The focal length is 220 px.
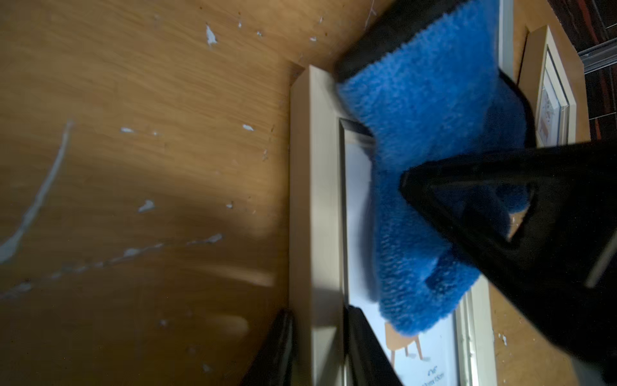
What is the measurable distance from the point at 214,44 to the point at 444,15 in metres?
0.095

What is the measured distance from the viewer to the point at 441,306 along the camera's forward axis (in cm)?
10.5

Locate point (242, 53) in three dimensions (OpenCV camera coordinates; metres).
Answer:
(-0.032, -0.059, 0.098)

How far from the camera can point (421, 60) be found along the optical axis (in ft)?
0.297

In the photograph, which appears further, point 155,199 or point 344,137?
point 344,137

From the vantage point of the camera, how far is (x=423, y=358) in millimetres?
128

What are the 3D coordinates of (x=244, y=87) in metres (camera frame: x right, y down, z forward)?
(-0.031, -0.044, 0.097)

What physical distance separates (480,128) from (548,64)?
36.6cm

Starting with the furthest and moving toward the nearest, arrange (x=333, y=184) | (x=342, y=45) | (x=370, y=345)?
(x=342, y=45), (x=333, y=184), (x=370, y=345)

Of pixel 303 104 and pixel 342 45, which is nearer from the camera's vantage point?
pixel 303 104

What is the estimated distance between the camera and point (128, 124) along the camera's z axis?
0.248ft

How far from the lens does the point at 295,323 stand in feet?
0.293

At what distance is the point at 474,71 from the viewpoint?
0.313 ft

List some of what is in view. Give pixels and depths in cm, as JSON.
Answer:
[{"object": "cloth", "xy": [416, 117], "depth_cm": 9.8}]

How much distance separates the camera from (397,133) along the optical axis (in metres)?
0.100

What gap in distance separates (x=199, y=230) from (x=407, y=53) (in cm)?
10.7

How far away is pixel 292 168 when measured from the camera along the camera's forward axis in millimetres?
101
